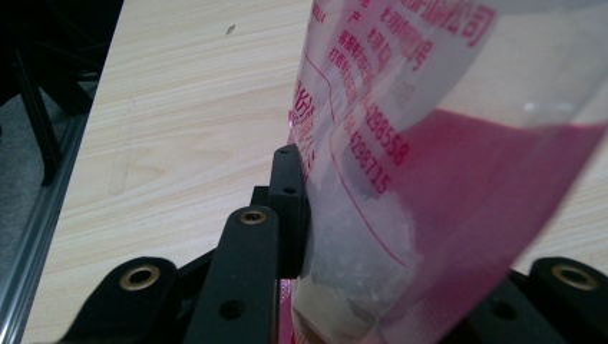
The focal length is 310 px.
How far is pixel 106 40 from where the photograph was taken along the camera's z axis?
1.20 m

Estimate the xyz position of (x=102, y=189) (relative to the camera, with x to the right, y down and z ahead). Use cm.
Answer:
(-11.8, 1.0, 18.1)

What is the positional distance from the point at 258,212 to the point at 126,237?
12.0cm

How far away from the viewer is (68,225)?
0.558 feet

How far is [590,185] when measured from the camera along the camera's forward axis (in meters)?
0.15

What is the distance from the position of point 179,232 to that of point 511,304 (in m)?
0.15

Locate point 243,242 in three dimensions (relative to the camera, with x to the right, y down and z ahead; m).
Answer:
(-0.013, 0.015, 0.066)

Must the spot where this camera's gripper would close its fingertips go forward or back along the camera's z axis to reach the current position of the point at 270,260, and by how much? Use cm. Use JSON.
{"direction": "back", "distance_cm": 5.1}

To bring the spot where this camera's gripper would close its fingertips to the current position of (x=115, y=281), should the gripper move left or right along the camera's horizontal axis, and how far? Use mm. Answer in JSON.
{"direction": "left", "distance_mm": 44}

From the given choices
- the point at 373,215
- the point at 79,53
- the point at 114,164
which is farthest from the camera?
the point at 79,53

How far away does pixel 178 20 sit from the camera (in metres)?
0.29

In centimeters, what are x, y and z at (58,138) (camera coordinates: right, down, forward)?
(-92.7, -12.8, 116.3)

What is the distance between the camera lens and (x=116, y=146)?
201 mm

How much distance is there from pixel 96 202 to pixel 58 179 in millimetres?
1131

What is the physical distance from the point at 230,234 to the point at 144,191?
0.433 ft

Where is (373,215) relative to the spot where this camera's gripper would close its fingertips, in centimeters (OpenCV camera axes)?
(0.4, 0.7, -4.9)

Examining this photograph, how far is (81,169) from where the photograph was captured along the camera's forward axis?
0.636 feet

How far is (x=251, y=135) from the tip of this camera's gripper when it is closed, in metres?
0.09

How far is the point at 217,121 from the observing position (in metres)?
0.20

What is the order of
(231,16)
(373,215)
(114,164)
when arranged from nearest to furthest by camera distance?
(373,215)
(114,164)
(231,16)

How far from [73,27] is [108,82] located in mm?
1193

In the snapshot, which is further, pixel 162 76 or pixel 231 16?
pixel 231 16

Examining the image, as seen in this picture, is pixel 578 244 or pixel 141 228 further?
pixel 141 228

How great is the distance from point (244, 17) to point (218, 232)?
21.0 cm

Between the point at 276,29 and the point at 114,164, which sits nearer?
the point at 114,164

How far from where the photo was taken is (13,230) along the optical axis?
0.95 meters

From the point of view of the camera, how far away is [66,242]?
0.16 meters
